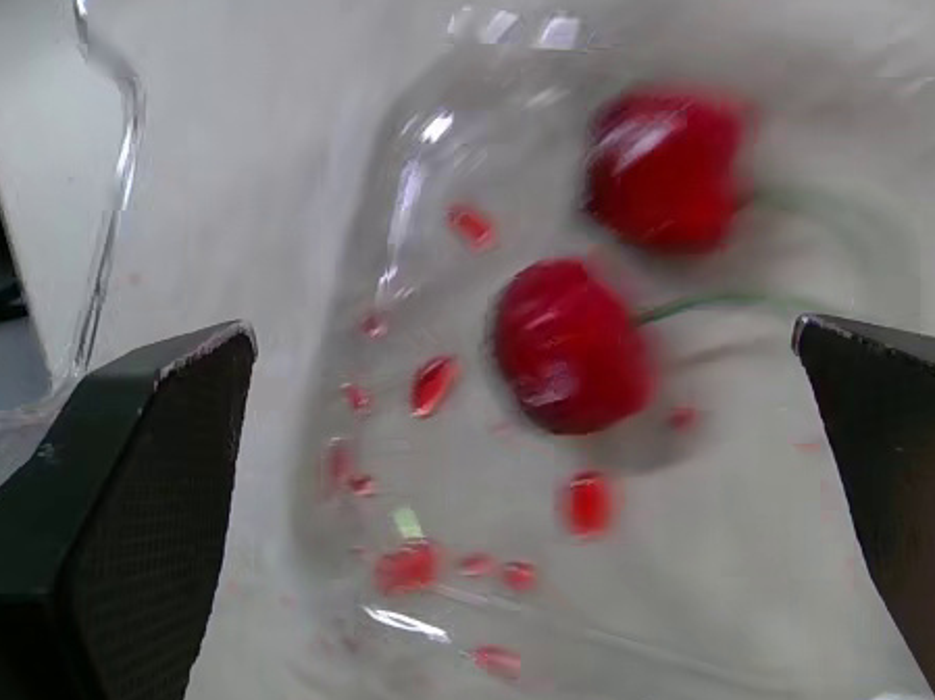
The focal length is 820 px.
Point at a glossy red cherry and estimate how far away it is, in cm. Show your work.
Location: (567, 344)
Opposite edges: (527, 267), (607, 426)
Apparent size = √((607 - 527)² + (426 - 267)²) = 178 px
True size ≈ 3.2 cm
Distance from the camera = focal length × true size / apparent size = 820 × 3.2 / 178 = 14.7 cm
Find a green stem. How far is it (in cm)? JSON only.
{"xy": [729, 298], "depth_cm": 14.1}
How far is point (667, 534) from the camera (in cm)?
13.8
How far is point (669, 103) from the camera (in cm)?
14.5
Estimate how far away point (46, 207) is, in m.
0.197
